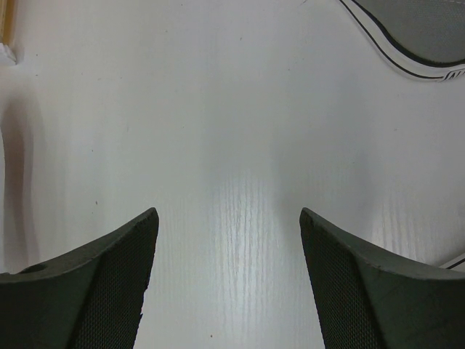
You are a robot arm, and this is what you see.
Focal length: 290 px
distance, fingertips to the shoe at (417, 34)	15 centimetres
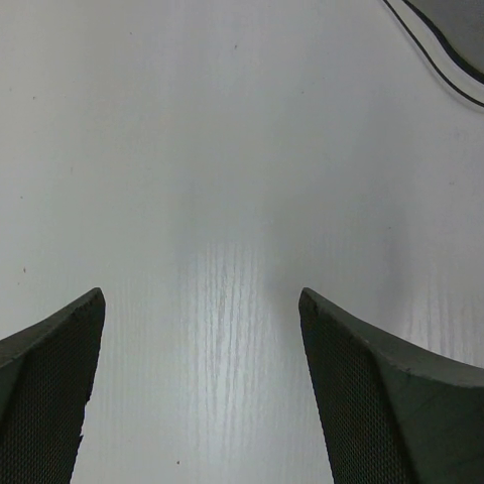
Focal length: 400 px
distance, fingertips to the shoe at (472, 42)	16 centimetres
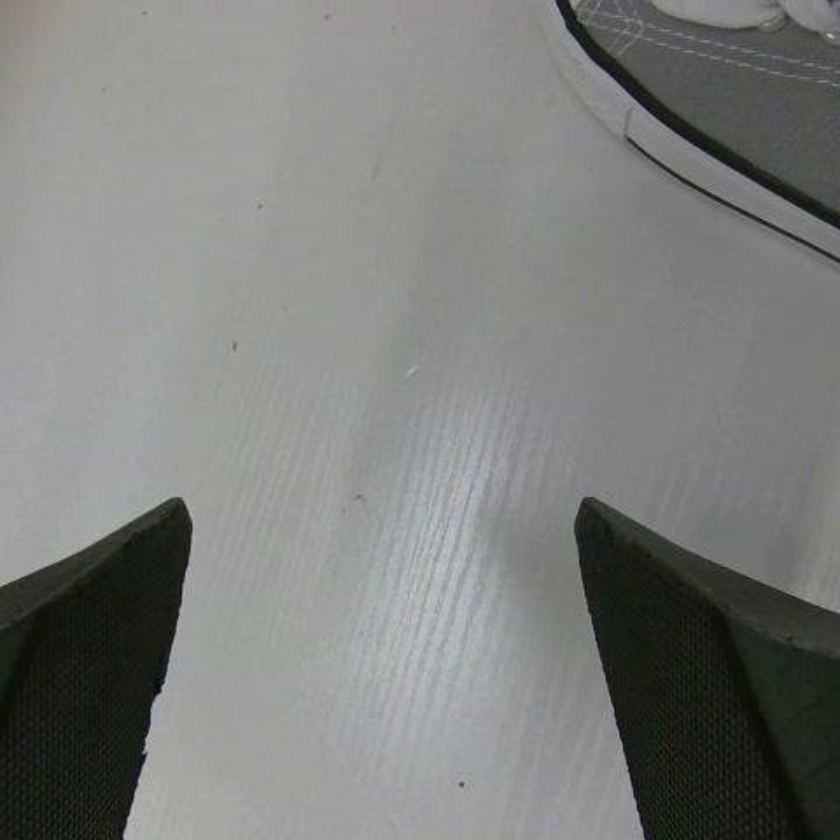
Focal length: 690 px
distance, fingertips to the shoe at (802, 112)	14 centimetres
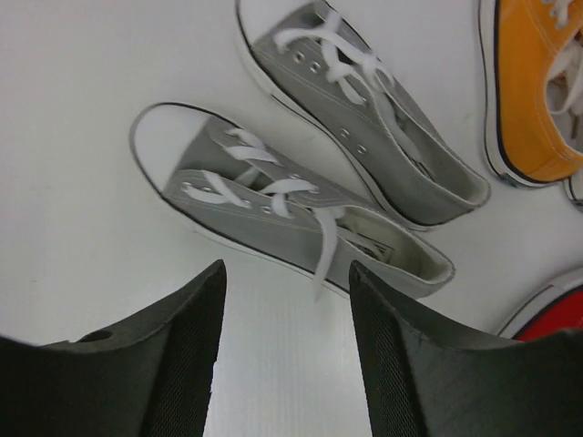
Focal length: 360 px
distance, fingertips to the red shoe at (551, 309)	21 centimetres
